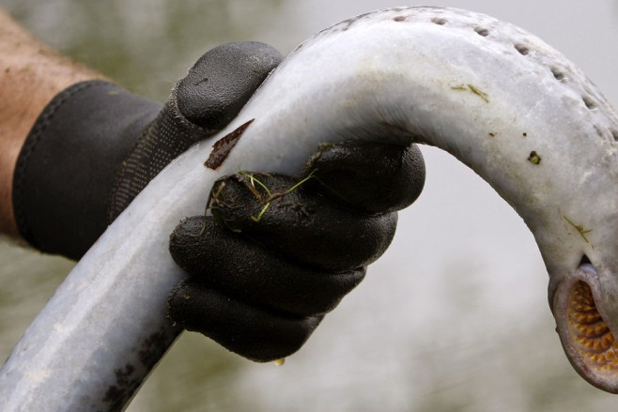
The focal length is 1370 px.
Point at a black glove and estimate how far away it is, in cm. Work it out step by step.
Position in the image: (219, 260)
Endpoints: (27, 139), (379, 254)
Apparent size = sqrt((379 - 27)**2 + (254 - 139)**2) = 370 px
Actual size ~ 17.5 cm
Depth = focal length * actual size / apparent size = 1370 * 17.5 / 370 = 64.8 cm
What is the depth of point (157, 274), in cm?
62.4
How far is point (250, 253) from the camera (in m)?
0.63
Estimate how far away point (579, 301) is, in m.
0.56
